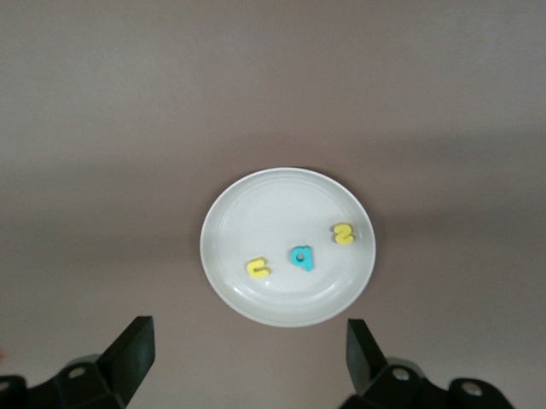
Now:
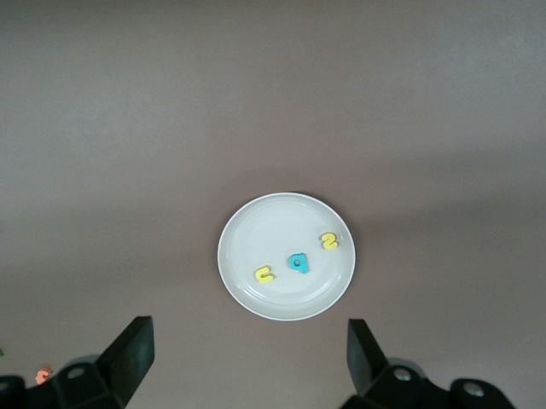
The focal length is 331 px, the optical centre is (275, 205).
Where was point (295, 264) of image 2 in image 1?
[298, 259]
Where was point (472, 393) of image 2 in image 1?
on the gripper
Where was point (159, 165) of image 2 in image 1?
[131, 120]
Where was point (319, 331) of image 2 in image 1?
[320, 340]
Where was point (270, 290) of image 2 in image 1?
[265, 287]
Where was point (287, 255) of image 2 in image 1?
[289, 246]
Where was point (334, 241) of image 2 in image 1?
[350, 235]
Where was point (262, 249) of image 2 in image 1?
[257, 237]
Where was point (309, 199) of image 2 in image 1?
[322, 179]
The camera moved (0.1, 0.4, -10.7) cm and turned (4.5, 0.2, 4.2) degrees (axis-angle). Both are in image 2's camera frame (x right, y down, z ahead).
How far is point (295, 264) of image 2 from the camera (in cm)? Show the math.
Match in image 1: (298, 259)
Lens distortion: small
With the camera's turn undone = (298, 259) rotated by (-4.5, -0.2, -4.2) degrees = (302, 284)
Parallax in y = 284 - 264 = 20 px
Pixels from centre = 284 - 205 = 79 px
Depth = (focal length * move down - pixels from centre * move ahead) / parallax = (331 * 0.4 - 79 * (-10.7)) / 20 = (132.4 - (-845.3)) / 20 = 977.7 / 20 = 48.9 cm
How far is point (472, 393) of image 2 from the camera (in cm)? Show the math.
Match in image 1: it moves with the camera, so can't triangulate
Depth: about 9.3 cm
